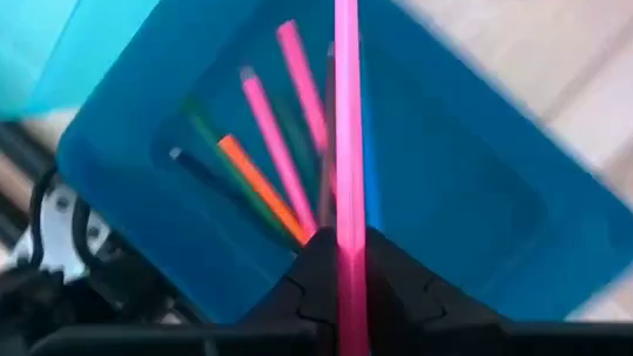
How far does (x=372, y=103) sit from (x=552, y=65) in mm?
109

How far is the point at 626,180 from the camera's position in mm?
229

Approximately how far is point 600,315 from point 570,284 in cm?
8.0

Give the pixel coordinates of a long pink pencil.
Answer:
(344, 106)

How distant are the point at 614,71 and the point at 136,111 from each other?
0.29m

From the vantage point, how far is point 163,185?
0.27 meters

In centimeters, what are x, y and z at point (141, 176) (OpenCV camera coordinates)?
(-12.1, -0.1, 26.1)

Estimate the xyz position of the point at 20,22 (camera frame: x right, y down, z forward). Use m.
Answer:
(-0.222, -0.116, 0.280)

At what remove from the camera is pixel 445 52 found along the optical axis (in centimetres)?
19.5

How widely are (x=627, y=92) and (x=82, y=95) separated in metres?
0.34

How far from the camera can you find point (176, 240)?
249mm

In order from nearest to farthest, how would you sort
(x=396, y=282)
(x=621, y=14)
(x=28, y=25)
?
(x=396, y=282) → (x=621, y=14) → (x=28, y=25)

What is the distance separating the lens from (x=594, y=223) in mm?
203

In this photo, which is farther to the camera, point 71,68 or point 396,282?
point 71,68

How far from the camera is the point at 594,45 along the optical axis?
8.78 inches

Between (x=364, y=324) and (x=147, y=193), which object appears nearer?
(x=364, y=324)

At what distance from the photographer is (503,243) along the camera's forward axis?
0.802 feet

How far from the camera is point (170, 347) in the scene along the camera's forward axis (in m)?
0.04
